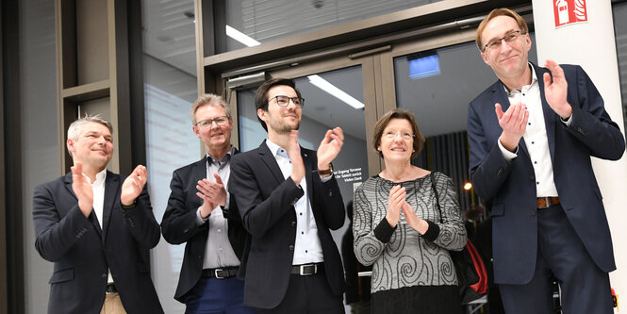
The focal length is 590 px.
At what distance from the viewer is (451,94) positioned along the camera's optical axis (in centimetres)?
374

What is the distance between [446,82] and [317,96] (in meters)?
0.91

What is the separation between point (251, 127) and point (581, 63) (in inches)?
94.2

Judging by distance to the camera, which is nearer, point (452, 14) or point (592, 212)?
point (592, 212)

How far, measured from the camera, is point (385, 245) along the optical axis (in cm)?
279

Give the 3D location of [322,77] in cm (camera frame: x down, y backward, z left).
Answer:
(-56, -415, -7)

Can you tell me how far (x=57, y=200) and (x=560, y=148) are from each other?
260 cm

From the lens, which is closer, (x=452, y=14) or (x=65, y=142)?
(x=452, y=14)

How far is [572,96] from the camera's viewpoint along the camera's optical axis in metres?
2.44

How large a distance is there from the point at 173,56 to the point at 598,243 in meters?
3.48

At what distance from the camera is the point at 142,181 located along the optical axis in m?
3.09

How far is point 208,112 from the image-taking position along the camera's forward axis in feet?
11.4

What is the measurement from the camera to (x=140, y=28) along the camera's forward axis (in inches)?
190

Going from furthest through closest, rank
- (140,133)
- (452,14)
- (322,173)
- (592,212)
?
(140,133) > (452,14) > (322,173) > (592,212)

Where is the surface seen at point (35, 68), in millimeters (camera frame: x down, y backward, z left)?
(-782, -5207, 2454)

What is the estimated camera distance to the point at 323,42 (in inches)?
160

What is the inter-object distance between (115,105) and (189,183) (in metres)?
1.46

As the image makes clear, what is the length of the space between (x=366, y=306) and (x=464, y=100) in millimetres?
1472

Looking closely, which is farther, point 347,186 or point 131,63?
point 131,63

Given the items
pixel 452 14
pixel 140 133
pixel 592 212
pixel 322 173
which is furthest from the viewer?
pixel 140 133

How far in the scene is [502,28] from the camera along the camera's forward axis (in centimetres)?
254

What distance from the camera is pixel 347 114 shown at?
4000 mm

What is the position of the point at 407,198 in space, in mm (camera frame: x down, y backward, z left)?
(204, -2906, -464)
